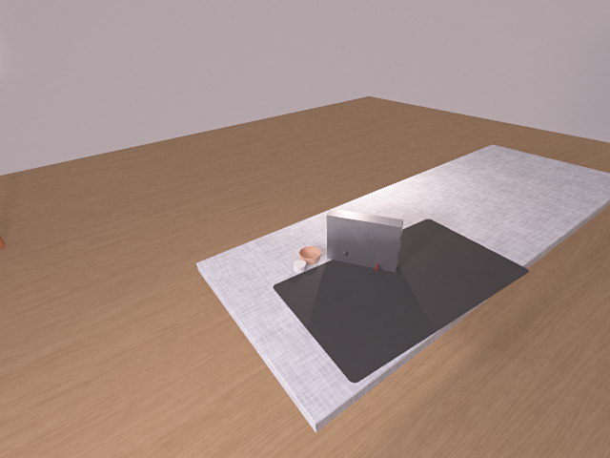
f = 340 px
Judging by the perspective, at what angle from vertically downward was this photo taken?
58°.

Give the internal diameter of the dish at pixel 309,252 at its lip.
0.059m.

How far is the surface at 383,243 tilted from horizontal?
90°.

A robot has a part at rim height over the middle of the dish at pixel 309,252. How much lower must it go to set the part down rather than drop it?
0.019m.

